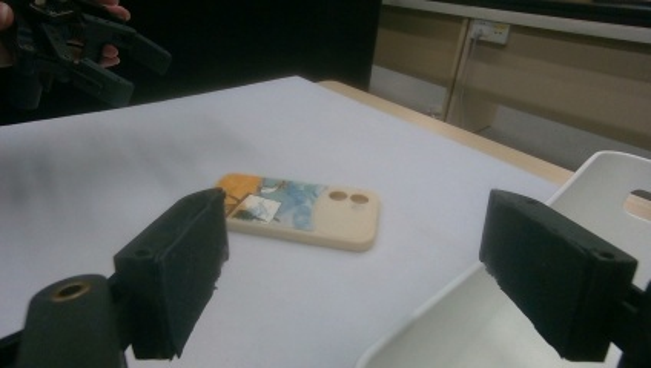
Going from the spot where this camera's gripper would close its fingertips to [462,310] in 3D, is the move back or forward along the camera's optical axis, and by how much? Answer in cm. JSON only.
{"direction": "forward", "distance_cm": 4.6}

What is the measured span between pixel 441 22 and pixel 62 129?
171.0 centimetres

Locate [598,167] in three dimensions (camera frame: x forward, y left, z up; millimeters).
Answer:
(240, -198, 12)

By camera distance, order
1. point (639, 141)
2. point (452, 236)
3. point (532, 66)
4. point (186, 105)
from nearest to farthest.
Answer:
point (452, 236), point (186, 105), point (639, 141), point (532, 66)

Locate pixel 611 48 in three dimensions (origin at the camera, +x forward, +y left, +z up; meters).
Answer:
(1.225, -1.059, 0.503)

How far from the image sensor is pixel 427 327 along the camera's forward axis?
13.1cm

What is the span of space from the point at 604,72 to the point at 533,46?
0.28 m

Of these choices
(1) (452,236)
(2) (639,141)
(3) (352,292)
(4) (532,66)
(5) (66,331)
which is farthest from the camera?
(4) (532,66)

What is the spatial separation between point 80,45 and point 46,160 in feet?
0.51

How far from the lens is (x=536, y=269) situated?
7.6 centimetres

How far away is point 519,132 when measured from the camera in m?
1.97

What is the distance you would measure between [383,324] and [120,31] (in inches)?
14.20

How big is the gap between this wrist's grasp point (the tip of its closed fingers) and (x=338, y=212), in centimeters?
19.8

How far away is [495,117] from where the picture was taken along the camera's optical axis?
81.08 inches

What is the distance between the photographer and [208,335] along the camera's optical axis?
0.21 m

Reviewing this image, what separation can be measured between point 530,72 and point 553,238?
169.7 centimetres

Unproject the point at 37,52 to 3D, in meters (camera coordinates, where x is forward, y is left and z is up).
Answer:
(0.246, 0.214, 0.098)

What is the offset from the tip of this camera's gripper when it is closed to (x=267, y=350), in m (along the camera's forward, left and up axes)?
(0.092, 0.044, -0.096)

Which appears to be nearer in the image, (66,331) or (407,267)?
(66,331)

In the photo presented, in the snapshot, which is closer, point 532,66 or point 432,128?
point 432,128

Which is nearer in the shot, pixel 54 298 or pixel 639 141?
pixel 54 298

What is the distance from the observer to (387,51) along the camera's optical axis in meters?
1.99

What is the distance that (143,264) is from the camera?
6.1 cm

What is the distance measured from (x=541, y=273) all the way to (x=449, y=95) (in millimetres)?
1875

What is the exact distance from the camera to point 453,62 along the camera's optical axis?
168.7 cm

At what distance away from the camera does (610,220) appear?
258 millimetres

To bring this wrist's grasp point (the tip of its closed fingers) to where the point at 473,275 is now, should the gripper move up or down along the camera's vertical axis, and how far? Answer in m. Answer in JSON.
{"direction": "down", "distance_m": 0.033}
